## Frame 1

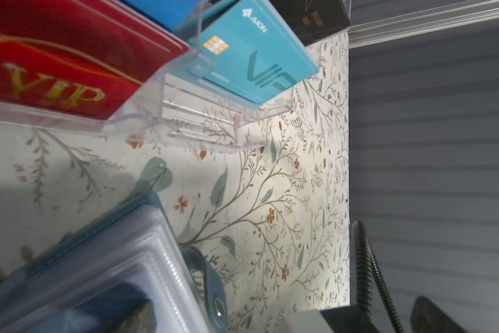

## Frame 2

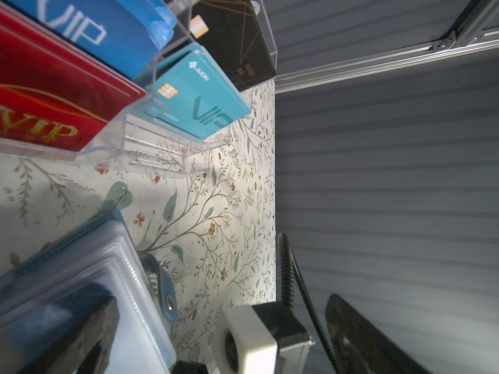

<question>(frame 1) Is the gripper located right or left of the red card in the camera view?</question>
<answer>right</answer>
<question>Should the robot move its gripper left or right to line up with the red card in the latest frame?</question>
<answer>left</answer>
